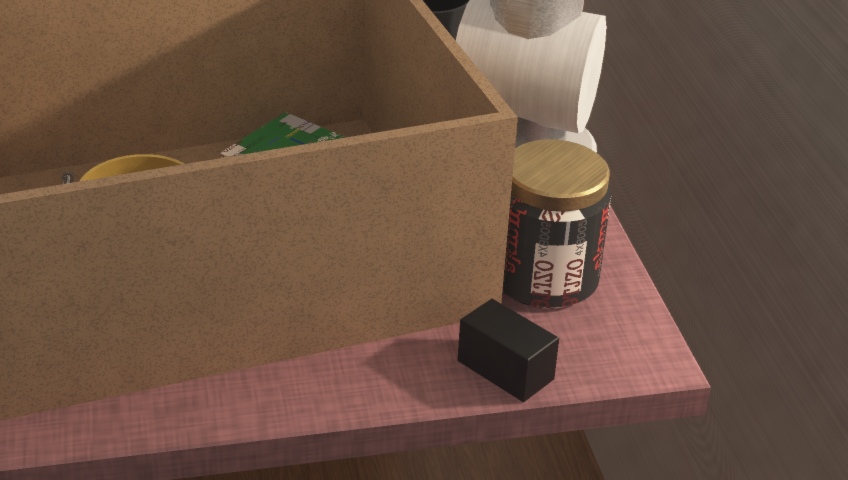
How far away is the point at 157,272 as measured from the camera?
887 millimetres

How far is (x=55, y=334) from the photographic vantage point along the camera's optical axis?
886 mm

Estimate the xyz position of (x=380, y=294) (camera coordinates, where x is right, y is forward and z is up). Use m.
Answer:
(-0.031, 0.966, -0.038)

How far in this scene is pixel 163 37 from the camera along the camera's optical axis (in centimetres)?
111.7

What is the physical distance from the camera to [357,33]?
1.180m

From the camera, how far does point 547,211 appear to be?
97.5cm

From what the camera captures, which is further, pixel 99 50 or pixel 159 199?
pixel 99 50

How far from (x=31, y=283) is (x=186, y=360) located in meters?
0.128

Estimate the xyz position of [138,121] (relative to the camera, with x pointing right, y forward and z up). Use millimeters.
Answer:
(-240, 1153, 99)

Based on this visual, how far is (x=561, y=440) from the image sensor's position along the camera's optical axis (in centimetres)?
225.3

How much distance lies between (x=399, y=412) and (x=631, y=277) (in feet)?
0.779

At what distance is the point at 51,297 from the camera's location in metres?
0.869

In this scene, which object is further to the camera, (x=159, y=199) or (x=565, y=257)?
(x=565, y=257)

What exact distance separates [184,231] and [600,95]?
1244 millimetres

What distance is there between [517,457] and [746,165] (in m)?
0.825

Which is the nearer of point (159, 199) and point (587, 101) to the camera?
point (159, 199)

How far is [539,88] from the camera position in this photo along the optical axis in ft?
3.500
